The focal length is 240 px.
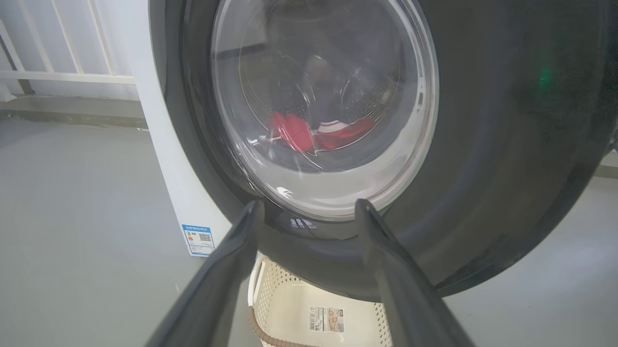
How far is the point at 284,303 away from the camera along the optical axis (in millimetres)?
519

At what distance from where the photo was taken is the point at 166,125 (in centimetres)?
39.3

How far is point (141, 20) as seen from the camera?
1.013 ft

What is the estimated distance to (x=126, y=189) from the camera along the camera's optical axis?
2.367 ft

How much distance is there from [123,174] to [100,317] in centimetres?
49.3

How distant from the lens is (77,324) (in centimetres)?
42.4

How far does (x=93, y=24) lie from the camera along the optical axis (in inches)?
36.39

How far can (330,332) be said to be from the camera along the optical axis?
485 millimetres

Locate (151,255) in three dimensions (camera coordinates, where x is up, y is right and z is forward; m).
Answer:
(-0.169, -0.384, 0.563)

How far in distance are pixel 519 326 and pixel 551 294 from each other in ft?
0.68

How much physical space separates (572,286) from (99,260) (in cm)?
131.5

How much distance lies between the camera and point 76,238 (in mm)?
566

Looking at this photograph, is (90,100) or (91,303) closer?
(91,303)

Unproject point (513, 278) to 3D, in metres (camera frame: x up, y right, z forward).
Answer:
(-0.275, 0.602, 0.674)

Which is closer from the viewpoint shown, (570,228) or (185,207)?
(185,207)

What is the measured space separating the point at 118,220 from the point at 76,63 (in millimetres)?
919

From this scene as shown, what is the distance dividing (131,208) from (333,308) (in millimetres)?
618

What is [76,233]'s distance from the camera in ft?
1.88

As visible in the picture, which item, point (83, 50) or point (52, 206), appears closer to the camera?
point (52, 206)

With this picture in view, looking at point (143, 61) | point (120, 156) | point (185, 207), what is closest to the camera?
point (143, 61)

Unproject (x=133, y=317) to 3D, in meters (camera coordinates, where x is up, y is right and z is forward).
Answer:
(-0.263, -0.349, 0.454)

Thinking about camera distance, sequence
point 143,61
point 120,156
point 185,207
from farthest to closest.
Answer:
point 120,156 → point 185,207 → point 143,61

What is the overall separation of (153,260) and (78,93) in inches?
44.22
